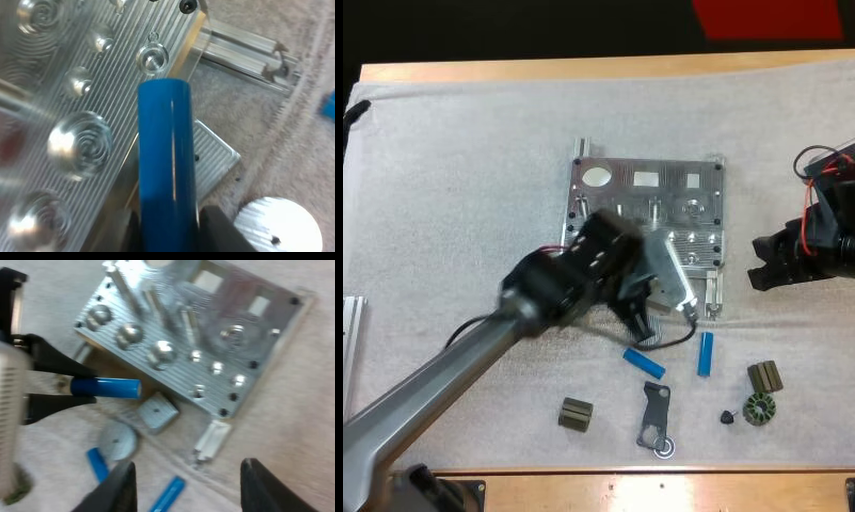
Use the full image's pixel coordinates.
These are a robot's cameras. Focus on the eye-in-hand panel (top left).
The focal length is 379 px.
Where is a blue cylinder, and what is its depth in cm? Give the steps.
Pixel: (166, 151)
Edges: (138, 172), (194, 169)
Apparent span = √((194 - 138)² + (172 - 169)²) = 56 px
Physical span ≈ 1.4 cm
Depth = focal length × physical span / apparent span = 379 × 1.4 / 56 = 9.5 cm
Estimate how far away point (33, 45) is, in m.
0.241
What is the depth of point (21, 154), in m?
0.232
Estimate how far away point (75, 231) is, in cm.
21.8
